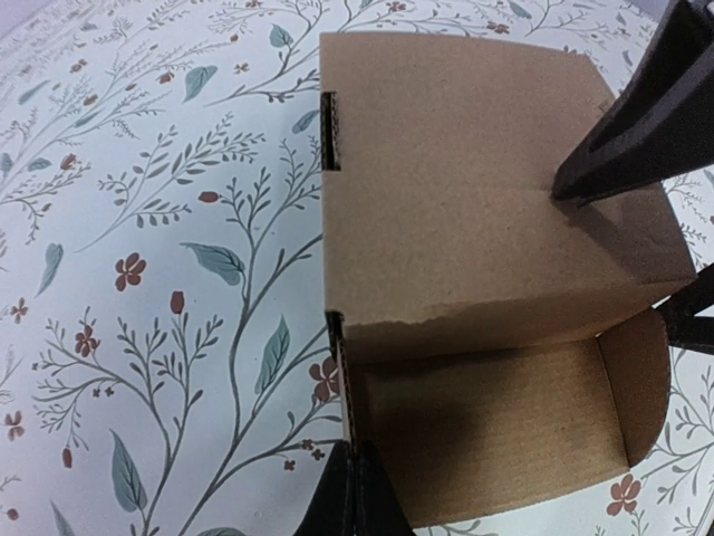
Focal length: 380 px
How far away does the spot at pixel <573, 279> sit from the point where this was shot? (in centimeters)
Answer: 8.2 cm
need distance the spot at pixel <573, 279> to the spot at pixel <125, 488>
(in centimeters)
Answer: 16.2 cm
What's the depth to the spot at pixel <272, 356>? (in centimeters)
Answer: 13.2 cm
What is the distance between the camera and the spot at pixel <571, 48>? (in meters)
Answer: 0.226 m
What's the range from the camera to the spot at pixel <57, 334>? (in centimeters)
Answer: 13.0 cm
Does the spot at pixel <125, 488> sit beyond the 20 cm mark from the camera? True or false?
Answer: false
